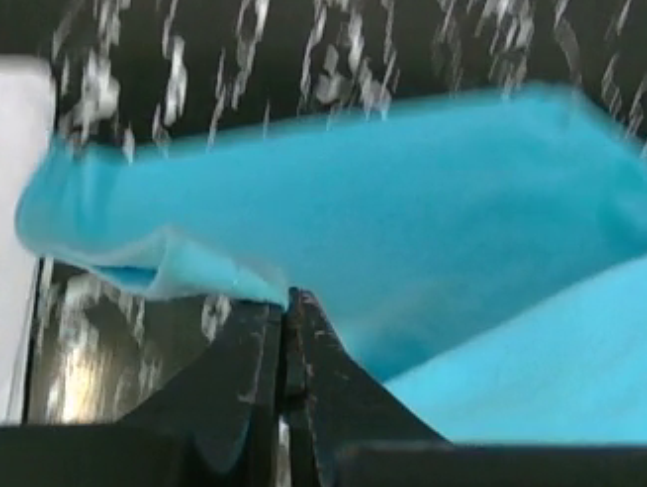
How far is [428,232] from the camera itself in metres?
0.497

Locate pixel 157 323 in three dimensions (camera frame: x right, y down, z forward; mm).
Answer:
(-109, 52, 505)

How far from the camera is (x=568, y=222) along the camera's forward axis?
513 millimetres

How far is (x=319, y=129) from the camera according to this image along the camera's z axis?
1.731 feet

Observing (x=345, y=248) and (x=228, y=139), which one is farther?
(x=228, y=139)

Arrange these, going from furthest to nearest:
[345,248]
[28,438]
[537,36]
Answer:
[537,36] > [345,248] > [28,438]

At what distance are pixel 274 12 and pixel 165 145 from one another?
12.6 cm

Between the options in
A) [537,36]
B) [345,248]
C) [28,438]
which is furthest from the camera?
[537,36]

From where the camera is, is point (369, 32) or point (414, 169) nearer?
point (414, 169)

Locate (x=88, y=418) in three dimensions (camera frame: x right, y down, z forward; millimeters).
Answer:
(-150, 111, 490)

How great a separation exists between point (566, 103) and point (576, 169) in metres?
0.057

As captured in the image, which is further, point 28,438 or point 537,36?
point 537,36

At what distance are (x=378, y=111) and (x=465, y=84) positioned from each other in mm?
69

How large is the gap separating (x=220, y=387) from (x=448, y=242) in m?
0.411

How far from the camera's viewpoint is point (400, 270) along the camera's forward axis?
0.482m

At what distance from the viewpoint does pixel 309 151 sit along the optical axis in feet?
1.684

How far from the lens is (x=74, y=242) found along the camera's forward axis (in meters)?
0.493

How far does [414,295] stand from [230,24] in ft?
0.771

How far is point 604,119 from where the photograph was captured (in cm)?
56.6

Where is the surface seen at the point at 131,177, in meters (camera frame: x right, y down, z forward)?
(-0.127, -0.044, 0.503)

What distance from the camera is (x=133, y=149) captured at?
52.0 cm

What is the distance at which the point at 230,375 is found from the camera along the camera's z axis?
10.0cm

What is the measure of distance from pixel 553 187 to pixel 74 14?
35.1cm
